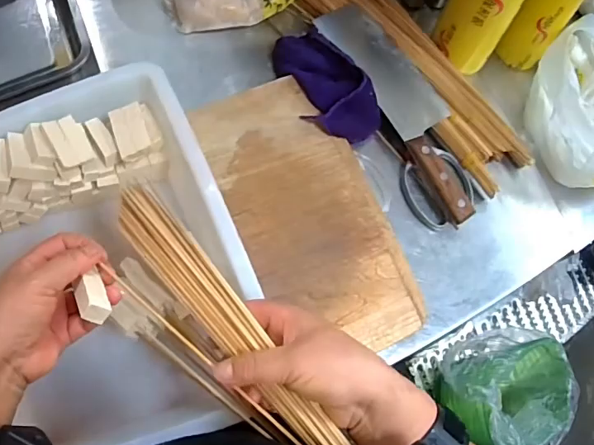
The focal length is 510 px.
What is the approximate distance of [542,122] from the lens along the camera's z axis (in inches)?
26.83

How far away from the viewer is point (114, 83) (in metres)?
0.475

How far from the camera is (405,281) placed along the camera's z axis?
22.18 inches

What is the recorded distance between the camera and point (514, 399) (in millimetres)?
1280

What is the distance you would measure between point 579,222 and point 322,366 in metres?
0.559

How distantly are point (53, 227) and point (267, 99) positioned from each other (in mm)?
292

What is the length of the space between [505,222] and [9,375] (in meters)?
0.606

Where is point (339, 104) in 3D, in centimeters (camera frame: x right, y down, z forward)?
(5.4, -13.6, 58.7)

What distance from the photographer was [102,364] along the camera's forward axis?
46.8 centimetres

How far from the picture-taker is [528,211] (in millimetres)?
667

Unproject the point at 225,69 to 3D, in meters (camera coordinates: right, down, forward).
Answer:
(-0.091, -0.208, 0.669)

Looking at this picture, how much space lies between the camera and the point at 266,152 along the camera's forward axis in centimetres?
58.1

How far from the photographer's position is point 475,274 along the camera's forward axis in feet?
2.015

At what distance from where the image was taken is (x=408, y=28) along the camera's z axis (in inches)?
27.10

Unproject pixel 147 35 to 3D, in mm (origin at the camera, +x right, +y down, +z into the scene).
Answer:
(-202, -270, 669)
